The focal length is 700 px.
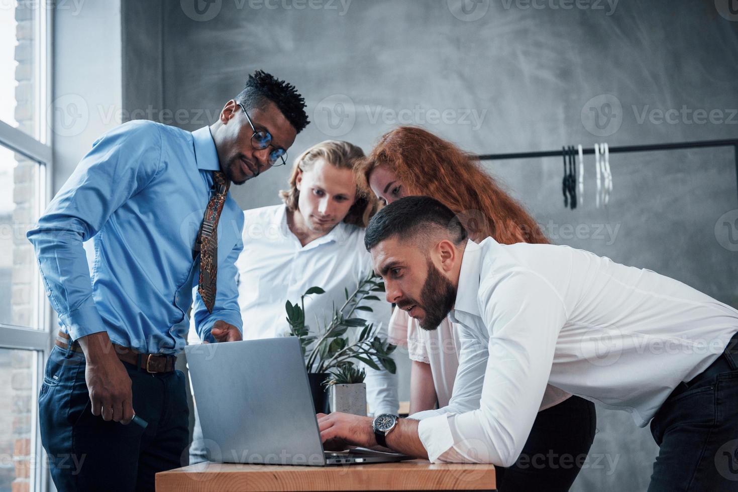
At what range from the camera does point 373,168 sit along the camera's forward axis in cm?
218

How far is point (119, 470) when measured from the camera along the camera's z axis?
60.8 inches

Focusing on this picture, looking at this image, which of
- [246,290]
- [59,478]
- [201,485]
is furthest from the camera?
[246,290]

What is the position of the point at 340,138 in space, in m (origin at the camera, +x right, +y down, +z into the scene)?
(-0.16, -0.62, 4.05)

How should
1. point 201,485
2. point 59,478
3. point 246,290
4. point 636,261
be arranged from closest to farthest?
point 201,485
point 59,478
point 246,290
point 636,261

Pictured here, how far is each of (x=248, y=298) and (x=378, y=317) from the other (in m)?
0.59

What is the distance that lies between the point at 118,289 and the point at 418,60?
9.16ft

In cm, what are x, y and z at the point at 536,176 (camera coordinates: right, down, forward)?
(94, -39, 393)

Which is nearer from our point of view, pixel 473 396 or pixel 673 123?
pixel 473 396

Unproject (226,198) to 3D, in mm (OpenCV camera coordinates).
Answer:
(-405, -136, 1984)

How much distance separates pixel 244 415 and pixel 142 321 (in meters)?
0.50

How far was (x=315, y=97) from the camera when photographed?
4027 mm

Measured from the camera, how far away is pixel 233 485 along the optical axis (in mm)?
1135

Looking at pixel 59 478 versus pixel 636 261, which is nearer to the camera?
pixel 59 478

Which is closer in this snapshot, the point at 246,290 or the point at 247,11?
the point at 246,290

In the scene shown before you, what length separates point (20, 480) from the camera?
267 cm

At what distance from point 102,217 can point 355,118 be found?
102 inches

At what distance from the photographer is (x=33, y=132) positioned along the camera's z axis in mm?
2941

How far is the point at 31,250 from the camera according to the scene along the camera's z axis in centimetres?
280

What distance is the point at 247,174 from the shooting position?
1.98 metres

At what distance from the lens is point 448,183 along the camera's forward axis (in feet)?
6.69

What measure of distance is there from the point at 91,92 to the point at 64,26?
1.10 ft

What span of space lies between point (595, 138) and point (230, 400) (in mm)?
3144
